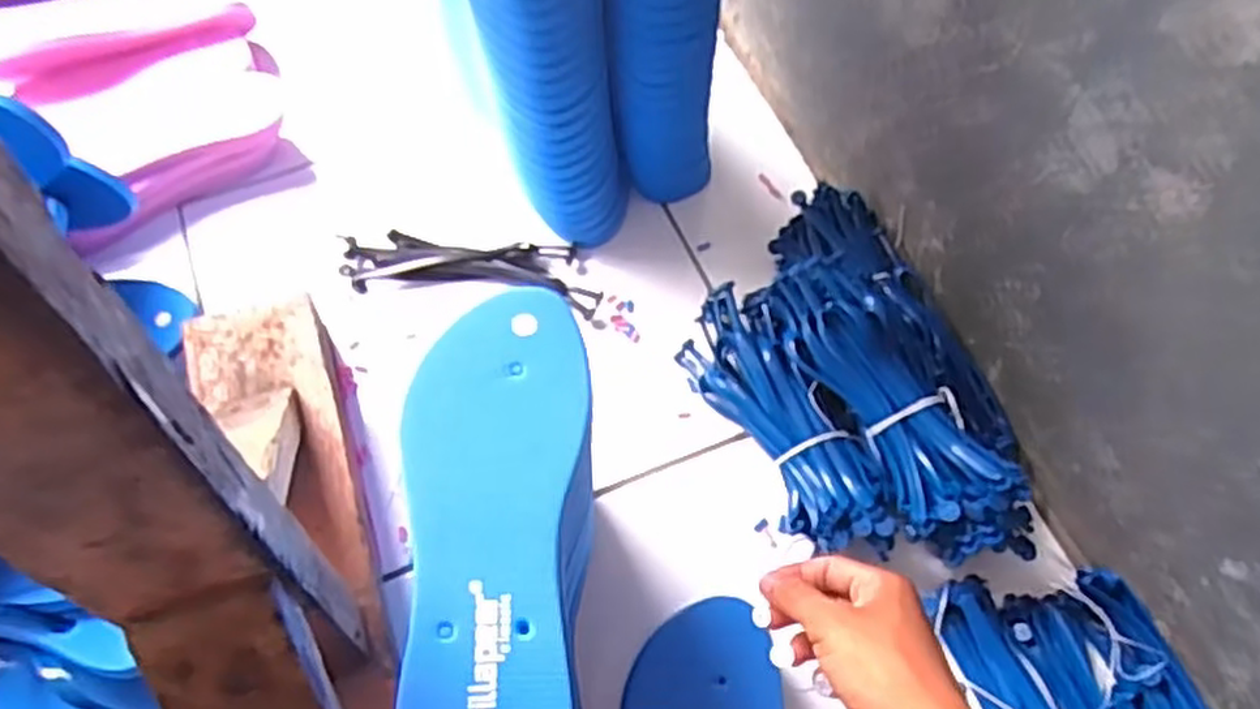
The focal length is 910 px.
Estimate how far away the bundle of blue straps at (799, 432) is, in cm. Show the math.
Edges: (717, 288), (882, 547)
True size ~ 22.7 cm
Apparent size = sqrt((882 - 717)**2 + (547 - 288)**2) = 307 px
Distance from the camera = focal length * true size / apparent size = 910 * 22.7 / 307 = 67.3 cm
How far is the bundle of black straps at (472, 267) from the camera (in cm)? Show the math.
Edges: (341, 267), (603, 297)
True size ~ 22.2 cm
Apparent size = sqrt((603 - 341)**2 + (297 - 267)**2) = 264 px
Distance from the camera = focal length * true size / apparent size = 910 * 22.2 / 264 = 76.5 cm
